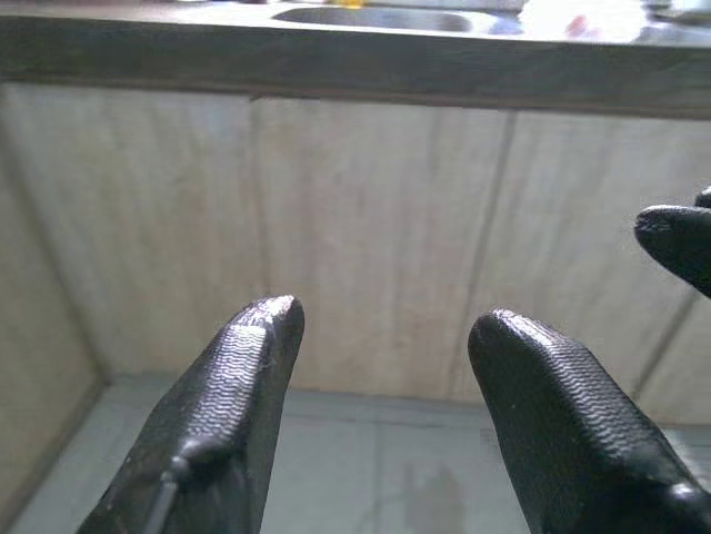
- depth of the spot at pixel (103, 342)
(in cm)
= 100.3
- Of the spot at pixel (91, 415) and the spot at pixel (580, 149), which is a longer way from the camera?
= spot at pixel (91, 415)
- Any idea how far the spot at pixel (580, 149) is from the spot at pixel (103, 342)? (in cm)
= 101.3
